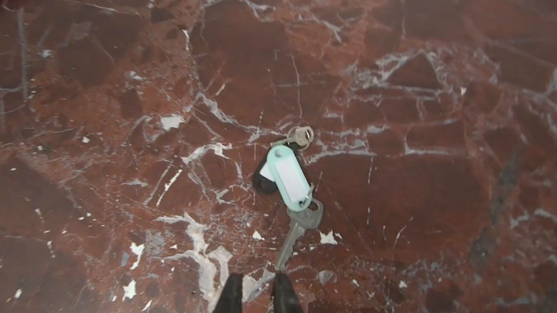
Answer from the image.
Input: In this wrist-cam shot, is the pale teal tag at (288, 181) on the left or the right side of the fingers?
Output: right
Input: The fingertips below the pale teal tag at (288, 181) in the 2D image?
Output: yes
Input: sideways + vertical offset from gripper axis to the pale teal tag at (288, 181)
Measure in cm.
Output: right 2.8 centimeters, then down 2.7 centimeters
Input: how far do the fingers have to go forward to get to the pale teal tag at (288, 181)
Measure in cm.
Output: 9.8 centimeters
